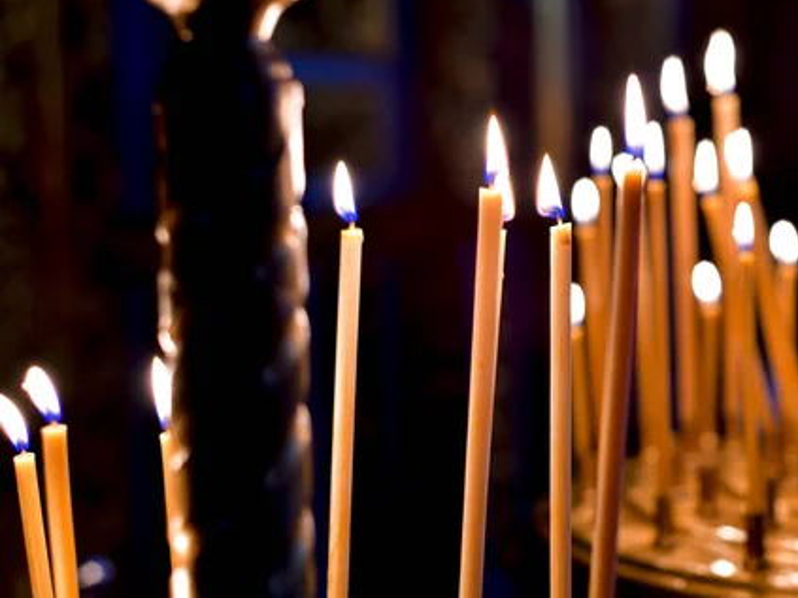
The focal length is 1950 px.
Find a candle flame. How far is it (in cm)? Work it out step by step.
Position in the image: (634, 117)
Edges: (632, 74), (636, 157)
Span in pixels = sqrt((636 - 632)**2 + (157 - 74)**2) = 83 px
Real span ~ 2.5 cm
Depth = focal length * real span / span in pixels = 1950 * 2.5 / 83 = 58.7 cm
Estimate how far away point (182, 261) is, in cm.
49.8
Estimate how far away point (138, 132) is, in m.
0.89
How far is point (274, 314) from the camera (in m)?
0.50
